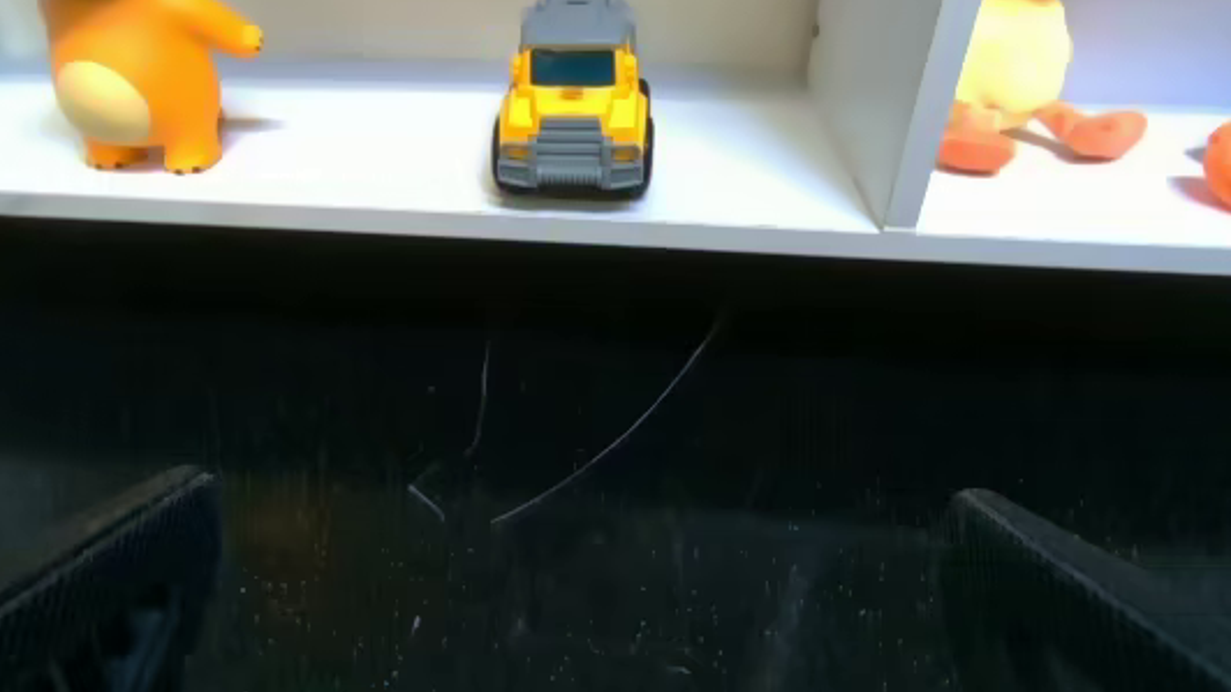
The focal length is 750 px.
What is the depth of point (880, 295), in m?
0.405
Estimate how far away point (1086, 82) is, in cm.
39.2
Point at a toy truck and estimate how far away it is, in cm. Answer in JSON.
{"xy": [572, 130], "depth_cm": 27.5}
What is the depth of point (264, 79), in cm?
44.2
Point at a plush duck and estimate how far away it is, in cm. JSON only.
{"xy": [1021, 49], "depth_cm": 31.7}
